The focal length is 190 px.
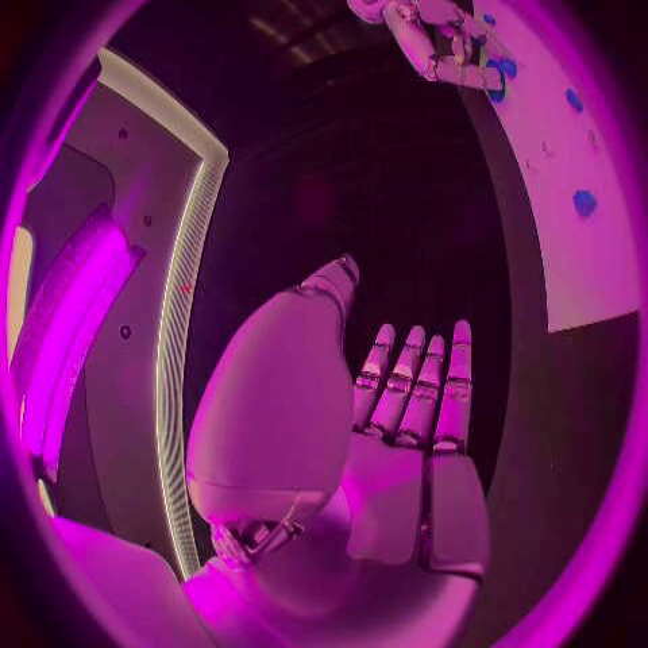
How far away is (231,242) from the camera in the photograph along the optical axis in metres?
1.004

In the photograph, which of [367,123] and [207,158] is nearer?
[367,123]

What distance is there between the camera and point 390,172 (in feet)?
2.244

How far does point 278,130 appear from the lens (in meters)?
1.080

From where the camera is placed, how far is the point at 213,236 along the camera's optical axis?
1104 millimetres

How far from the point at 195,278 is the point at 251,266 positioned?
0.577 m

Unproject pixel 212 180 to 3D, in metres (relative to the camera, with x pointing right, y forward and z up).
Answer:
(-0.954, 1.166, 0.957)

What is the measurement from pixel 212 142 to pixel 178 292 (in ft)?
3.646

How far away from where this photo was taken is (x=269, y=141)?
109.4 cm

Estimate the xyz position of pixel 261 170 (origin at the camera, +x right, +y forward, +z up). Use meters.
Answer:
(-0.453, 1.043, 0.840)

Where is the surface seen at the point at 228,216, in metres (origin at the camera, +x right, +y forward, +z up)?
(-0.681, 1.078, 0.594)

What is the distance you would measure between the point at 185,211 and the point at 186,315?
63.6 cm

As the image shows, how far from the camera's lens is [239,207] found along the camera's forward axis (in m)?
1.048

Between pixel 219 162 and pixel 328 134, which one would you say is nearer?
pixel 328 134

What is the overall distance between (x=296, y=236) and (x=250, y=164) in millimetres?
843

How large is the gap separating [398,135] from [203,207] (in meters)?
1.399

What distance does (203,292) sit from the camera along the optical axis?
1030 mm

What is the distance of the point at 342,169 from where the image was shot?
79.0cm

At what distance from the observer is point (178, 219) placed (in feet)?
3.247

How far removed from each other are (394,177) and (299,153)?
2.059 feet
